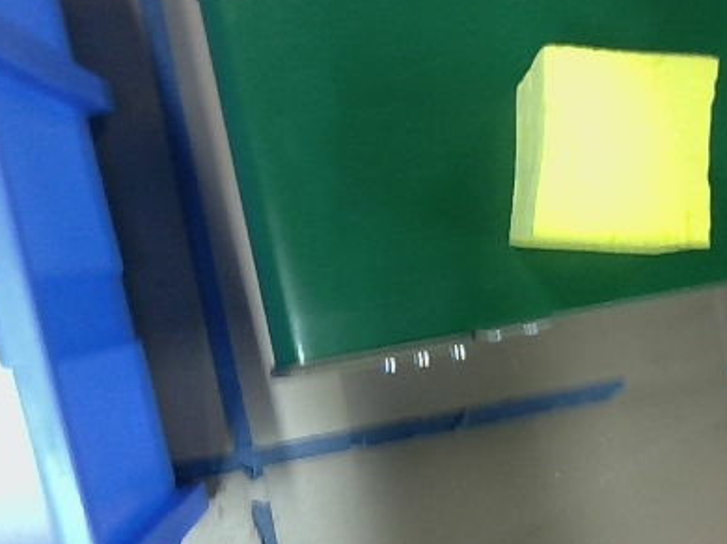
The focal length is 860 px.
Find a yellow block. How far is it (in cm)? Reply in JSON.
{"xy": [614, 123], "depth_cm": 30.0}
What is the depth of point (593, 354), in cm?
41.0
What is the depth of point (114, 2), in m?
0.383
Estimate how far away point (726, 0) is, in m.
0.330
